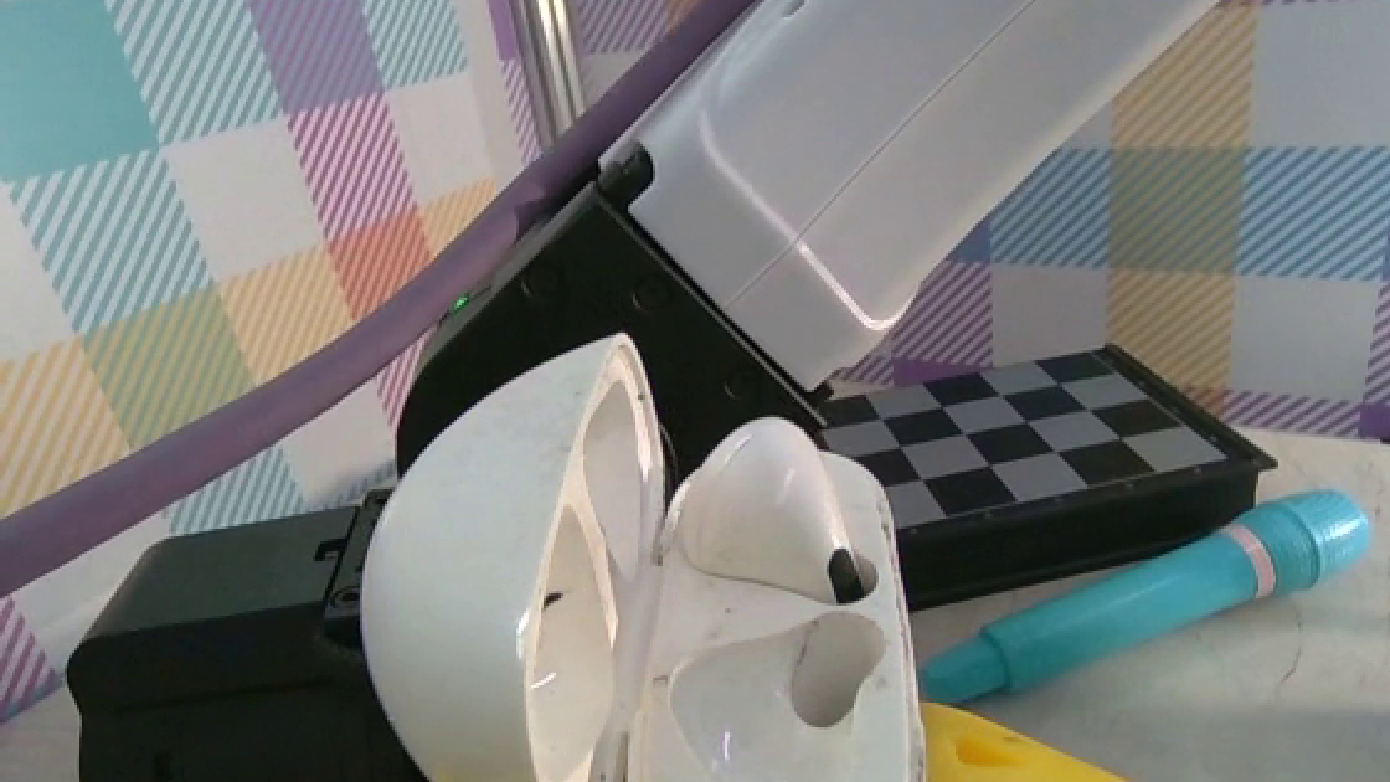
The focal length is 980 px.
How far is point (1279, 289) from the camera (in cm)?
66.5
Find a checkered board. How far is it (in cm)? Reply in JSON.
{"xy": [1033, 443], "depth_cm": 56.5}
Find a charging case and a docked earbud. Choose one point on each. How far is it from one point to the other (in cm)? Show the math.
Charging case: at (564, 671), depth ≈ 6.8 cm
Docked earbud: at (758, 510), depth ≈ 8.0 cm
Gap across the image ≈ 1.7 cm
Depth gap = 8.0 - 6.8 = 1.2 cm
Distance = sqrt(gap across the image^2 + depth gap^2) = sqrt(1.7^2 + 1.2^2) = 2.1 cm
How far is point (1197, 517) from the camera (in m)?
0.52
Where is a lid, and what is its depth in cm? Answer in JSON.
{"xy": [510, 572], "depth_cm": 6.1}
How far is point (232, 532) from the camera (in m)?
0.21
